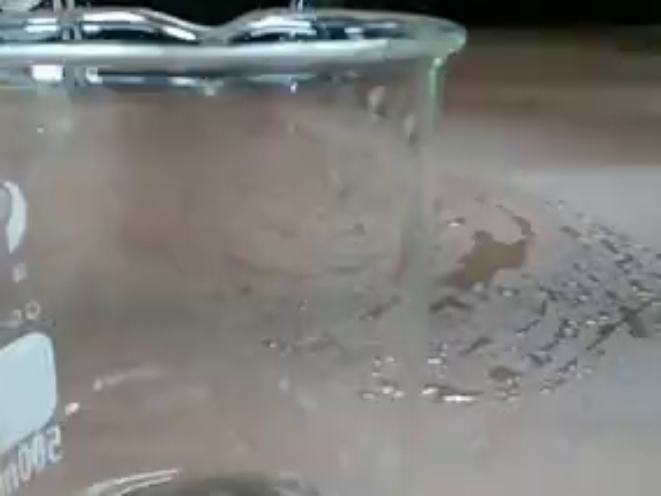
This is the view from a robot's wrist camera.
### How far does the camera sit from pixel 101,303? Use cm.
17.2 centimetres

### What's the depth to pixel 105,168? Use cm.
16.9 centimetres

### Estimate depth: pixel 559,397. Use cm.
28.3 centimetres

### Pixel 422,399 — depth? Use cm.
28.0 centimetres

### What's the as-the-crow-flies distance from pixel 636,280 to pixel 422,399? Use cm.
14.7 centimetres

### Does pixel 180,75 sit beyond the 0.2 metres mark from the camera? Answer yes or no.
no

